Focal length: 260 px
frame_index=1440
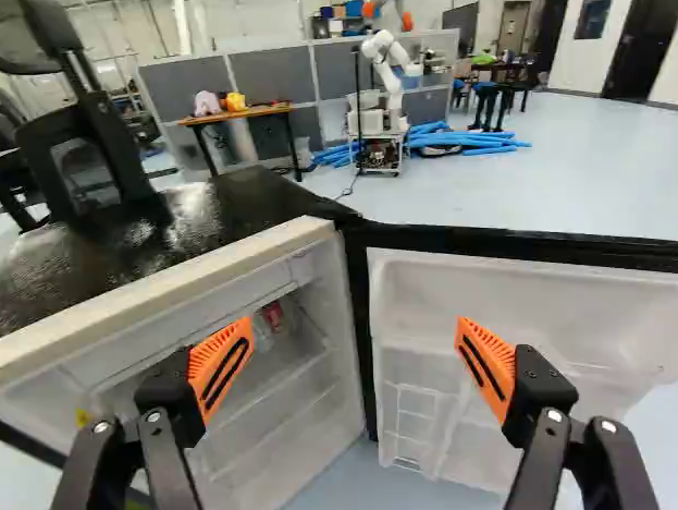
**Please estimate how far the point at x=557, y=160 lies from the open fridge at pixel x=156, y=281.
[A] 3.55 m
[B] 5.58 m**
[A]

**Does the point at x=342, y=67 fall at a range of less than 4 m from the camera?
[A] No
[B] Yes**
[B]

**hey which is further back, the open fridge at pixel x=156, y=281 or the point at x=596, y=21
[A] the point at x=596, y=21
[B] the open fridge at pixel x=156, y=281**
[A]

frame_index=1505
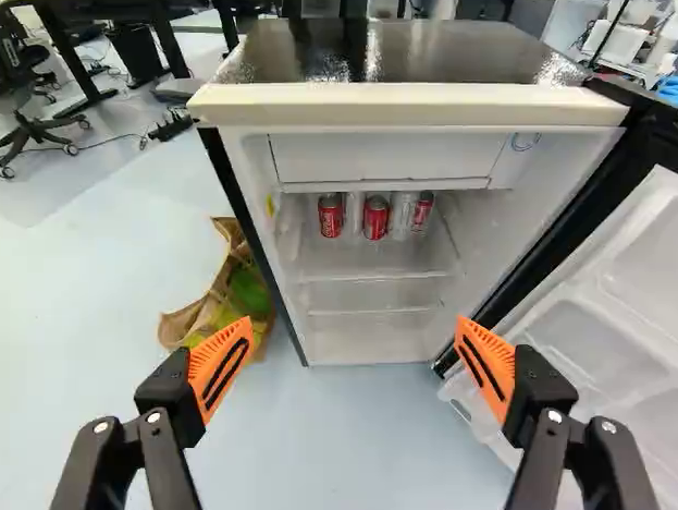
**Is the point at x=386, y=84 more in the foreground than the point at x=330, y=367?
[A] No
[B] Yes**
[B]

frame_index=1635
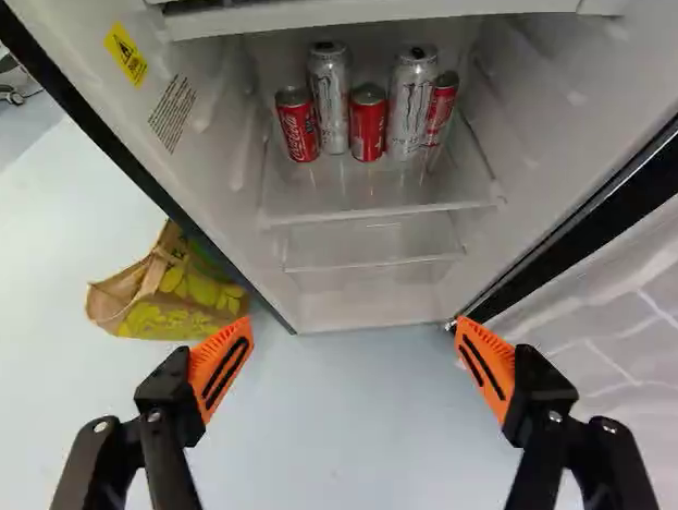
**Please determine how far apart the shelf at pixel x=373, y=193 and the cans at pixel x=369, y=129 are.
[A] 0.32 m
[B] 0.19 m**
[B]

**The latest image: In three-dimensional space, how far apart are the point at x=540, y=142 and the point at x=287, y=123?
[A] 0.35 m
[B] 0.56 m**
[A]

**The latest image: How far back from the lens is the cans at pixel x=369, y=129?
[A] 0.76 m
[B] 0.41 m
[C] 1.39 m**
[B]

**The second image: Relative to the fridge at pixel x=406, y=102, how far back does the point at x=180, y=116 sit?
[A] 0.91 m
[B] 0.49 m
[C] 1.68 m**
[C]

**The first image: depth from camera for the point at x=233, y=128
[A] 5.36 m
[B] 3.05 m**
[B]

